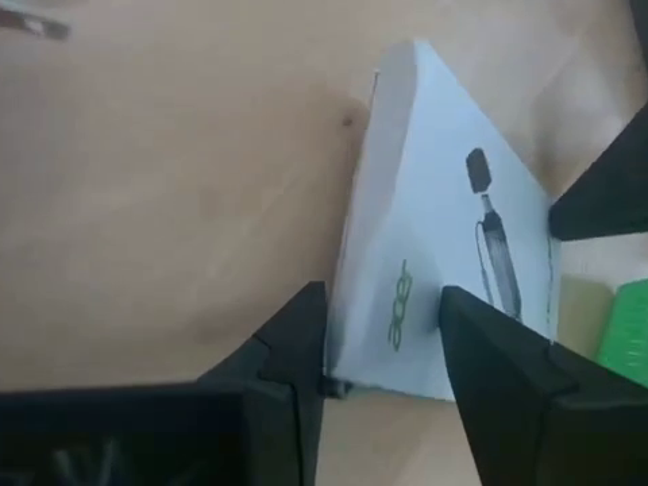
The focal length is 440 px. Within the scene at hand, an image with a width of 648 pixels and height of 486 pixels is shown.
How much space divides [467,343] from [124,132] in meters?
0.072

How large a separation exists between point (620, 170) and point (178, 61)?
141 millimetres

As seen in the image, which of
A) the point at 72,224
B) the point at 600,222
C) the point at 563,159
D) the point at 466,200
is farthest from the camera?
the point at 563,159

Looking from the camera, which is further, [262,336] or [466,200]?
[466,200]

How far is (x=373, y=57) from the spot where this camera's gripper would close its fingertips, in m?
0.066

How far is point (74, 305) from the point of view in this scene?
69 mm

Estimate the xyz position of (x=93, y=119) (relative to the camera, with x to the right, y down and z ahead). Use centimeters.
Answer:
(-3.6, -2.0, 7.1)

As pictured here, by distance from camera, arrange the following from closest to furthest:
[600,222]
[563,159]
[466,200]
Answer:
[466,200]
[600,222]
[563,159]

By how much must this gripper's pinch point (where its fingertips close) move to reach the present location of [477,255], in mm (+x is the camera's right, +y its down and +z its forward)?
(26, -14, 10)

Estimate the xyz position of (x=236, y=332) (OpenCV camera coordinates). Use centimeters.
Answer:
(-1.7, 1.7, 8.6)

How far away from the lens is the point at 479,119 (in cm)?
11.9

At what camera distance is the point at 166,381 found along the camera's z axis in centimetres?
7.8

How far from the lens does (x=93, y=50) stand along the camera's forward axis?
7.1cm

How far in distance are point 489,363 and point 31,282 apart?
0.074m

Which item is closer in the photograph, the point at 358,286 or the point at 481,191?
the point at 358,286

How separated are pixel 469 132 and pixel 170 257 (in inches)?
3.20

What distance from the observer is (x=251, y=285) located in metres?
0.089

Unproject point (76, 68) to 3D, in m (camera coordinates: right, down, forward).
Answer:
(-0.038, -0.027, 0.069)

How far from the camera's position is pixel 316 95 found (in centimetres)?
10.0

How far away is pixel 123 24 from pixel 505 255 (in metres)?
0.114

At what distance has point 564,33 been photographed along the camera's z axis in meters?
0.195

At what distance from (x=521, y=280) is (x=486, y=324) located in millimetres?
69

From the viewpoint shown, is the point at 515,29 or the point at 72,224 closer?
the point at 72,224

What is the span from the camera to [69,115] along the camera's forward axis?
69 millimetres

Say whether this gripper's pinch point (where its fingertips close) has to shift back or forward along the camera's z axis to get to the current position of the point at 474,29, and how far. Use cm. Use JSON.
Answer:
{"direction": "forward", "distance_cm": 3.6}

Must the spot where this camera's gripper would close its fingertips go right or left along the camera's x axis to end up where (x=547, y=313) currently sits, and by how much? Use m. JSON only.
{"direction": "right", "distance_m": 0.067}

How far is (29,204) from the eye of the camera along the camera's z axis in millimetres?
66
